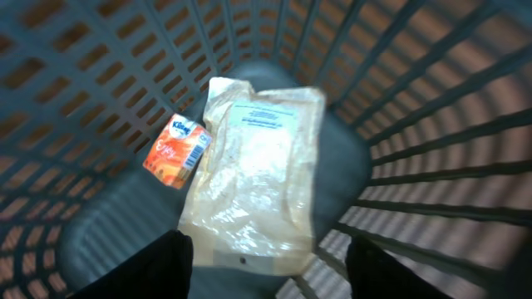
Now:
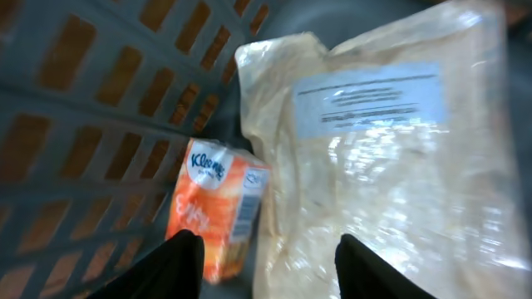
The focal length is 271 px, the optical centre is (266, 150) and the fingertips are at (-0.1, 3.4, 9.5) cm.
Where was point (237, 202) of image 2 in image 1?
[192, 147]
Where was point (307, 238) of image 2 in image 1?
[221, 173]
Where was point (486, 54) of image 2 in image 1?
[317, 113]
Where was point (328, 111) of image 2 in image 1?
[246, 117]
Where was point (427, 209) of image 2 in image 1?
[278, 171]
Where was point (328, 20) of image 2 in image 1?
[260, 78]
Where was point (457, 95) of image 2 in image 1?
[301, 126]
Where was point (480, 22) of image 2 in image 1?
[318, 100]
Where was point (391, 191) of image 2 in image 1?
[265, 160]
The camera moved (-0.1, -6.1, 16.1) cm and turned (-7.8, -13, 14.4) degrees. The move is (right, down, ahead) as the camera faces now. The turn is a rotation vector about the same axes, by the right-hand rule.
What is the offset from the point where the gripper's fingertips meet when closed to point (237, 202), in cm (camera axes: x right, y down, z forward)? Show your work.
Match in image 1: (192, 147)
Lens distortion: small
Without the rotation = (192, 147) rotated by (7.8, 13, -14.4) degrees = (251, 121)
Disparity in y = 121 - 202 = -81 px
Pixels from centre = 121 - 150 = -29 px
Depth = (focal length × move down - pixels from centre × move ahead) / disparity = (271 × (-6.1) - (-29) × 16.1) / (-81) = (-1653.1 - (-466.9)) / (-81) = -1186.2 / (-81) = 14.6 cm
Right of the camera = (x - centre x) × depth / focal length = (237 - 266) × 14.6 / 271 = -1.6 cm
Down from the camera = (y - centre y) × depth / focal length = (202 - 150) × 14.6 / 271 = 2.8 cm
From the fingertips = (right, down, depth) - fingertips = (-1.6, 2.8, 14.6) - (-0.1, 3.4, 9.5) = (-1.5, -0.6, 5.1) cm
Would the fingertips close on that exact spot? no
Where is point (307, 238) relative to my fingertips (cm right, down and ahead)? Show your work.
Match in image 1: (221, 173)
Lens distortion: small
Without the rotation = (221, 173) rotated by (7.8, 13, -14.4) degrees = (285, 139)
Disparity in y = 139 - 238 = -99 px
Pixels from centre = 139 - 150 = -11 px
Depth = (focal length × move down - pixels from centre × move ahead) / disparity = (271 × (-6.1) - (-11) × 16.1) / (-99) = (-1653.1 - (-177.1)) / (-99) = -1476 / (-99) = 14.9 cm
Right of the camera = (x - centre x) × depth / focal length = (307 - 266) × 14.9 / 271 = 2.3 cm
Down from the camera = (y - centre y) × depth / focal length = (238 - 150) × 14.9 / 271 = 4.8 cm
From the fingertips = (right, down, depth) - fingertips = (2.3, 4.8, 14.9) - (-0.1, 3.4, 9.5) = (2.4, 1.4, 5.4) cm
Would the fingertips close on that exact spot? no
